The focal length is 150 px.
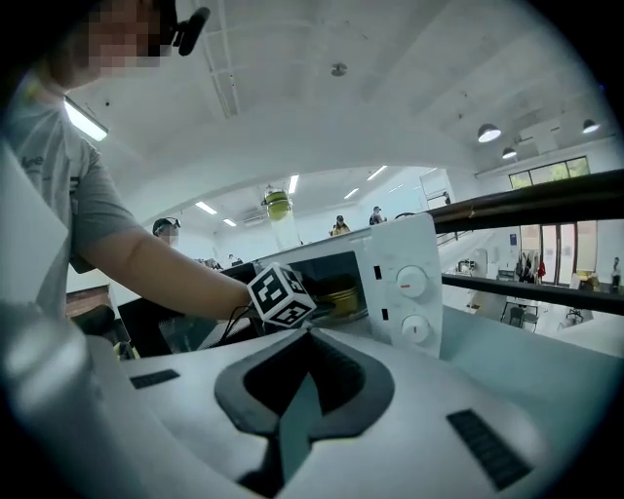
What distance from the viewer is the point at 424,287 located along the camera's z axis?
0.161m

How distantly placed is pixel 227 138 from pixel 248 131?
327 mm

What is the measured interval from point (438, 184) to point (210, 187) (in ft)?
18.885

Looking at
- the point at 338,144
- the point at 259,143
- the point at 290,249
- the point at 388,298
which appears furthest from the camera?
the point at 338,144

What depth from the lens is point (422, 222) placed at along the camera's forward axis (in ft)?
0.505

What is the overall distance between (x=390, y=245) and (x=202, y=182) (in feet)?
8.056

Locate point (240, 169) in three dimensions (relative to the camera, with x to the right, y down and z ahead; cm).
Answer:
(-102.4, -121.0, 179.9)

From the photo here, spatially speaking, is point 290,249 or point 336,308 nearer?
point 290,249

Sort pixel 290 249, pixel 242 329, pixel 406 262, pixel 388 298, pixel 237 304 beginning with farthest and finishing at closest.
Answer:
pixel 242 329 → pixel 290 249 → pixel 237 304 → pixel 388 298 → pixel 406 262

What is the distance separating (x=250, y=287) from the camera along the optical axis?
232mm

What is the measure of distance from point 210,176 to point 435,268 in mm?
2495

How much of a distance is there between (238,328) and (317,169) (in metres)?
2.318

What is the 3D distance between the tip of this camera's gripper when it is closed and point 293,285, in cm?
11.9

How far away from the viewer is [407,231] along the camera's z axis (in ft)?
0.550

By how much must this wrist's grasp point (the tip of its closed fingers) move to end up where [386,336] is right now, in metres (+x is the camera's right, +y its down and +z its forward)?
(0.146, 0.102, 0.133)

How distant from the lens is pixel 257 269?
1.314 feet

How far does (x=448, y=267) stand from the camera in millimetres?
2401

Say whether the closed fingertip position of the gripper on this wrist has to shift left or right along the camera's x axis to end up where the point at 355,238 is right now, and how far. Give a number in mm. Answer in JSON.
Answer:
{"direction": "right", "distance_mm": 76}

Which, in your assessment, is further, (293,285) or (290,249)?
(290,249)

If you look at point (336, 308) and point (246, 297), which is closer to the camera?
point (246, 297)

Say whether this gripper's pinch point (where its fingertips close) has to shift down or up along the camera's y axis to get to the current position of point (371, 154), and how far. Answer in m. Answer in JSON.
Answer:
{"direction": "up", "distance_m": 1.858}

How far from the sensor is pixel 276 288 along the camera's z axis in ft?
0.694

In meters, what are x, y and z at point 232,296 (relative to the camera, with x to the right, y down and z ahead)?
(-0.146, 0.077, 0.244)

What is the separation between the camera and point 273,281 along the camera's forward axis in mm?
218

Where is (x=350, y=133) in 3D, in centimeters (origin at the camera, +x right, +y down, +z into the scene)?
(65.6, -210.3, 208.8)

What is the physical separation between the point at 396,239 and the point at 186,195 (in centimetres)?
254.4

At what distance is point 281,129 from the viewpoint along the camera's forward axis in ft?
6.023
